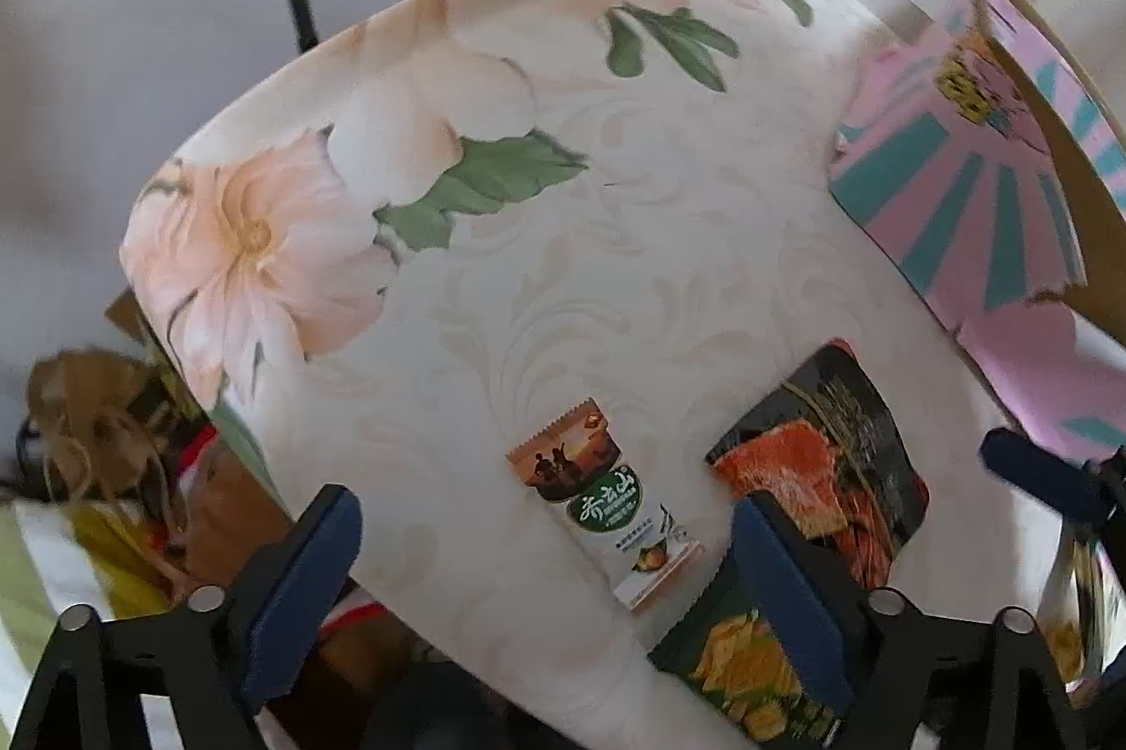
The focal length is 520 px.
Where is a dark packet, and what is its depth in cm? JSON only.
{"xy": [829, 463], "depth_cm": 13.7}
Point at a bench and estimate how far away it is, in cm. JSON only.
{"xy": [633, 241], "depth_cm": 16.3}
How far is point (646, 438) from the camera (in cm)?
14.5
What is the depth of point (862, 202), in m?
0.177
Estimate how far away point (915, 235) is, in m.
0.166
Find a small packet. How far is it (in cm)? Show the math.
Location: (603, 504)
Endpoints: (569, 532), (641, 479)
Apparent span = √((641 - 569)² + (532 - 479)²) = 89 px
Actual span ≈ 2.3 cm
Depth = focal length · actual span / apparent span = 520 · 2.3 / 89 = 13.4 cm
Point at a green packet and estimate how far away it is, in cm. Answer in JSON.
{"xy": [752, 669], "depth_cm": 11.9}
